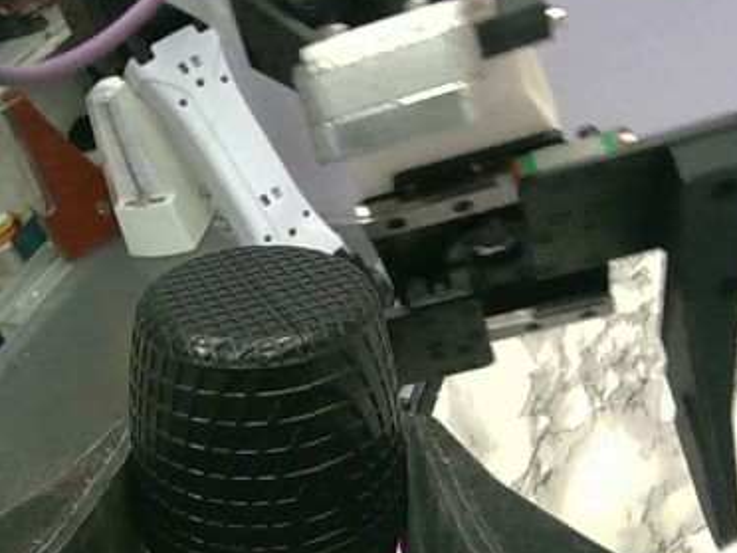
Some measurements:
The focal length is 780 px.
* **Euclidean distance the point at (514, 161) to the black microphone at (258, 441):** 5.5 in
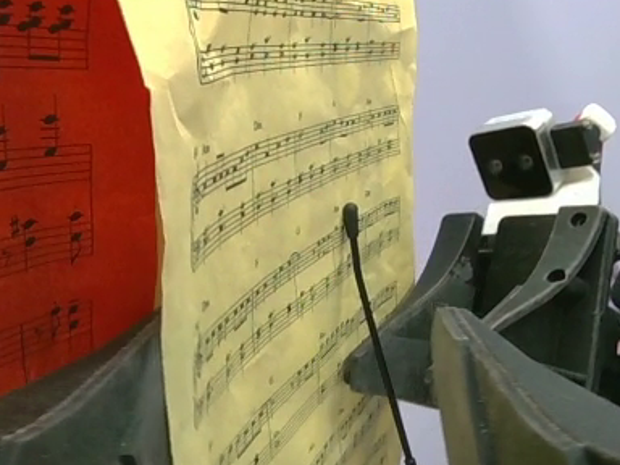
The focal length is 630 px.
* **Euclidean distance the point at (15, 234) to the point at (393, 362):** 7.1 in
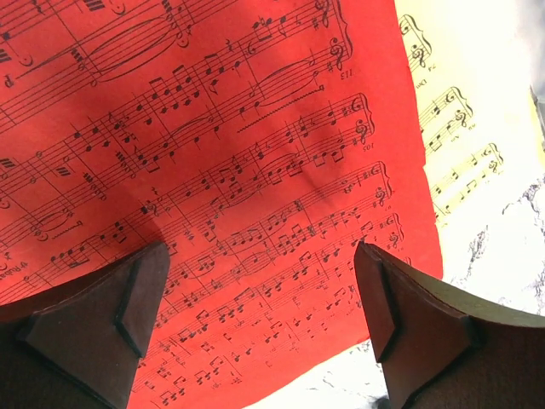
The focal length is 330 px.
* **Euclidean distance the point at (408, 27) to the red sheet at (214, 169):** 3.8 in
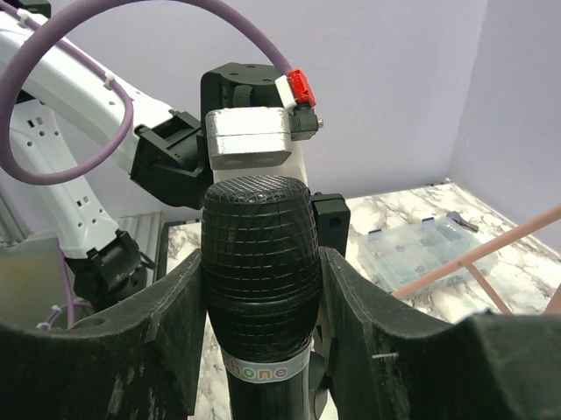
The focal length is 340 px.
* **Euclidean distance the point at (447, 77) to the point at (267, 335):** 33.2 in
